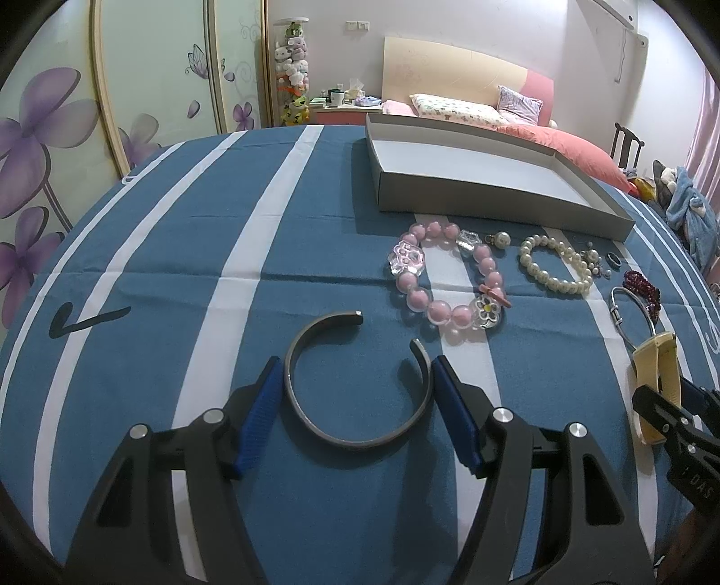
point (412, 322) distance from lens (inches): 6
line length point (353, 432) to point (579, 337) (inches): 6
point (445, 237) depth (inches): 8
estimated depth of point (353, 432) (inches): 4
depth reading for point (388, 227) (inches): 8
point (566, 231) distance from viewpoint (inches): 9
point (579, 337) depth estimate (inches): 5
point (392, 526) camera distance (inches): 3
